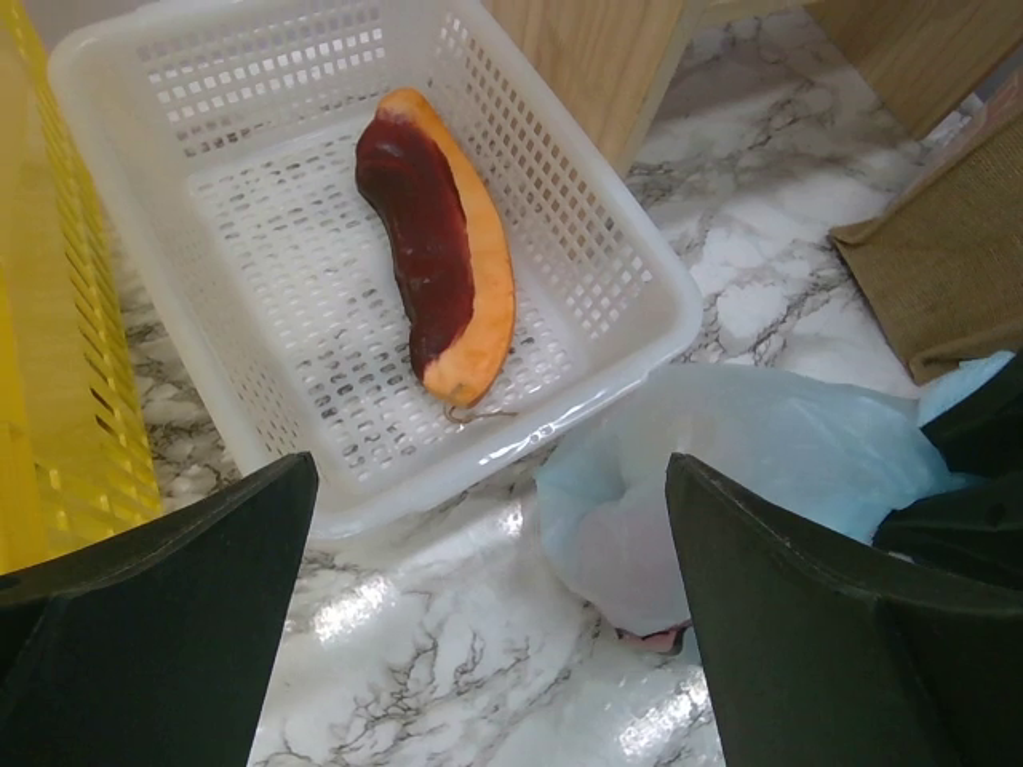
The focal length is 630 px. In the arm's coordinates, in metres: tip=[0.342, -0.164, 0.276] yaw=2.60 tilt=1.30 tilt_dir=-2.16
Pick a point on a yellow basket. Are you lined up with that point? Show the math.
Yellow basket: pixel (75, 464)
Spot straight below the gripper: (443, 594)
Gap right in the picture ≈ -0.149 m
Gap up in the picture ≈ 0.031 m
Picture right, in the arm's axes = (cos(yaw), sin(yaw)) = (cos(2.60), sin(2.60)) = (-0.857, 0.516)
Picture up, in the arm's axes = (-sin(yaw), cos(yaw)) = (-0.516, -0.857)
Move = gap right × picture right + gap up × picture up = -0.149 × (-0.857, 0.516) + 0.031 × (-0.516, -0.857) = (0.112, -0.103) m
Goal = tip + move = (0.342, -0.164) + (0.112, -0.103) = (0.454, -0.267) m
Distance to move = √(0.112² + (-0.103)²) = 0.152 m
Lined up (within 0.02 m)? 0.152 ≥ 0.02, so no
